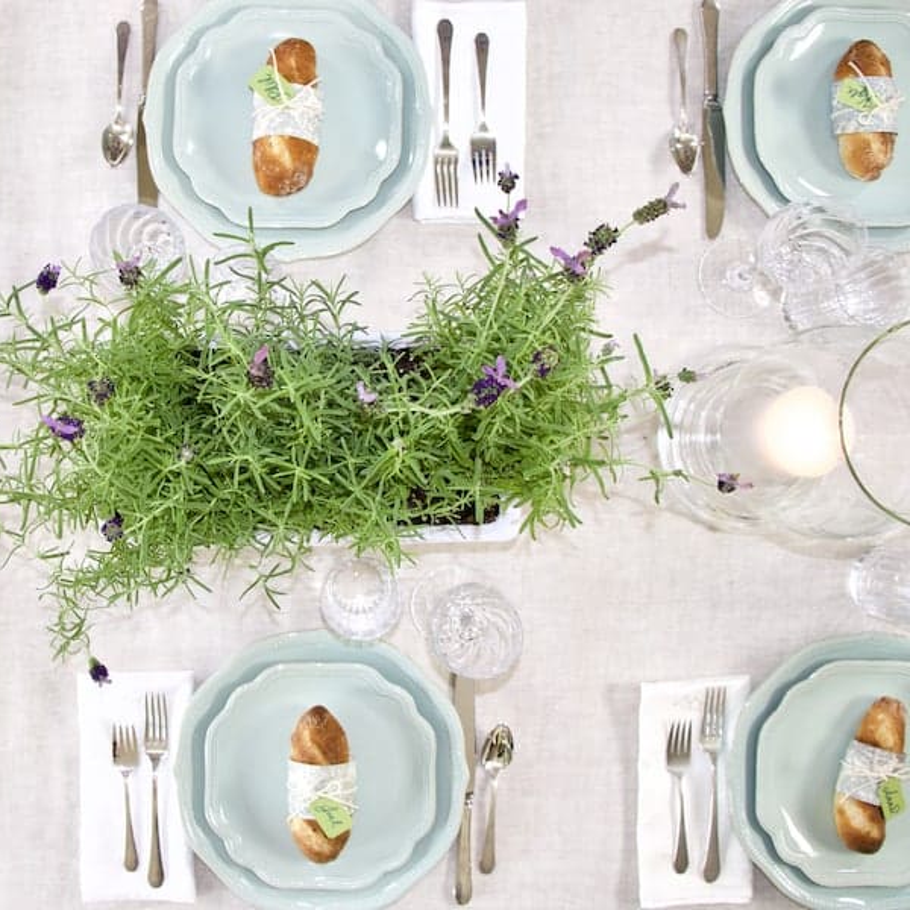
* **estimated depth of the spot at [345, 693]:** 1.33 m.
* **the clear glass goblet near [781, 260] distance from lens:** 1.33 m.
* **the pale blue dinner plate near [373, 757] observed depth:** 1.33 m.
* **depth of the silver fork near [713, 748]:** 1.32 m.
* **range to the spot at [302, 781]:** 1.29 m.
